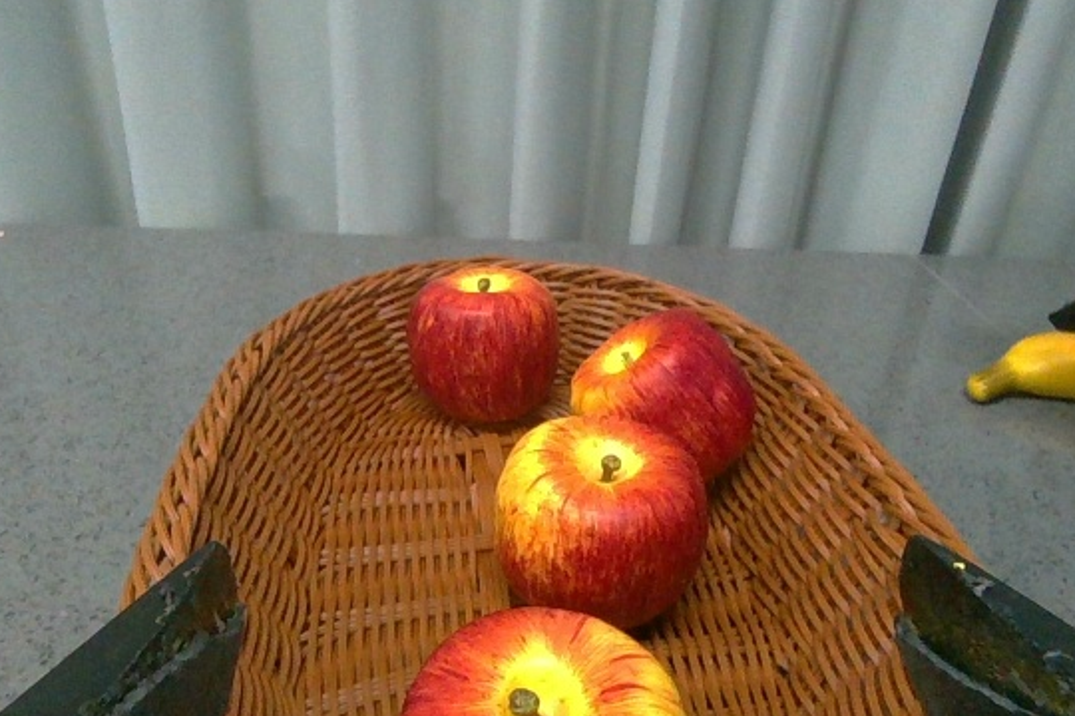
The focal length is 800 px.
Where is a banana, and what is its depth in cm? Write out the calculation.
Position in the image: (1072, 366)
Opposite edges: (1043, 396), (1044, 333)
Size in pixels = √((1044 - 1043)² + (396 - 333)²) = 63 px
Real size ≈ 3.7 cm
Depth = focal length · real size / size in pixels = 800 · 3.7 / 63 = 47.0 cm
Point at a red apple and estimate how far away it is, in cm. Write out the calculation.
Position in the image: (484, 321)
Opposite edges: (482, 267), (482, 422)
Size in pixels = 422 - 267 = 155 px
Real size ≈ 7.2 cm
Depth = focal length · real size / size in pixels = 800 · 7.2 / 155 = 37.2 cm
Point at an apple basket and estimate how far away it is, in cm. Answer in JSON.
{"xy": [347, 500], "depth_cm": 33.4}
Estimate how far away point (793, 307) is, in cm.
55.5
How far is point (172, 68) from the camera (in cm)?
59.3
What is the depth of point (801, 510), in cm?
29.0
